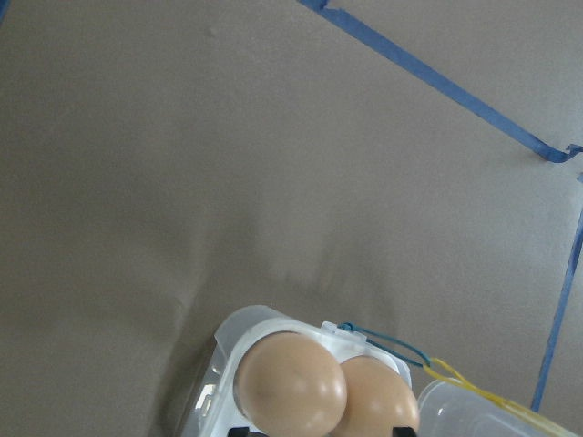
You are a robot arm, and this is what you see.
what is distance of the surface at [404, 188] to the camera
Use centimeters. 26.2 centimeters
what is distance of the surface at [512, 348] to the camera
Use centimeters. 31.8 centimeters
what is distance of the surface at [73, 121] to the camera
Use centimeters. 18.0 centimeters
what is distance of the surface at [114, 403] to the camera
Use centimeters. 19.3 centimeters
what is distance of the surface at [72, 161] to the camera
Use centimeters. 18.1 centimeters
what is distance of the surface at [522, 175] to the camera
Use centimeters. 31.0 centimeters
